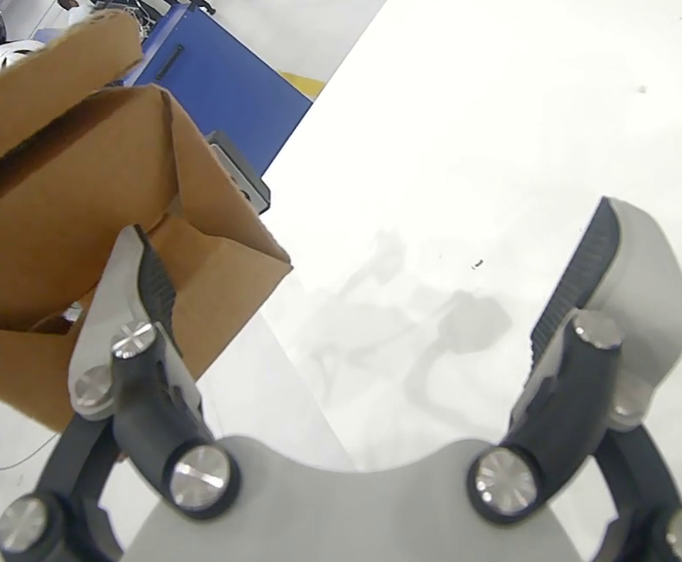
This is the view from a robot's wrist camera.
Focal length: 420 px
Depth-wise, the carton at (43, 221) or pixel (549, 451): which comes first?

Pixel (549, 451) is the nearer one.

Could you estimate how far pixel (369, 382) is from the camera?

Roughly 16.2 in.

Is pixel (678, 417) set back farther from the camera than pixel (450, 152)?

No.

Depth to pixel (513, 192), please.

Its depth is about 14.7 in.

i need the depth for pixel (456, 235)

That's 15.8 in.

